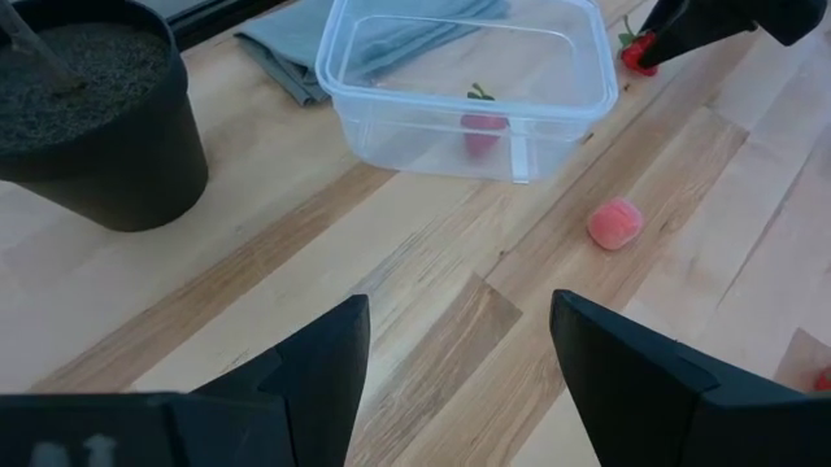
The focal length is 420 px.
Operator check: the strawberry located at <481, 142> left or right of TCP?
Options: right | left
right
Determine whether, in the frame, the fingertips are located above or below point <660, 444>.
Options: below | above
above
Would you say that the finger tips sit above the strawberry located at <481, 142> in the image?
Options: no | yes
no
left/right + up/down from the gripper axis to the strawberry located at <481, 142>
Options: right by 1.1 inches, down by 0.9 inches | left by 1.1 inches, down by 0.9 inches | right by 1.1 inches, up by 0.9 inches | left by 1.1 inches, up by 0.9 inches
right by 1.1 inches, up by 0.9 inches
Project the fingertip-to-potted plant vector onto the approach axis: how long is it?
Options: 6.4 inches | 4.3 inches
4.3 inches
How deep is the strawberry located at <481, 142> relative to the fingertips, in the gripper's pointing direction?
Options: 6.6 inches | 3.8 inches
6.6 inches
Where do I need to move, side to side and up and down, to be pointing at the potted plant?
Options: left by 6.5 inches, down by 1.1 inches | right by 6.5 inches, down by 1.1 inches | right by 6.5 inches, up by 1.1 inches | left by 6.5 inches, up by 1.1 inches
left by 6.5 inches, up by 1.1 inches
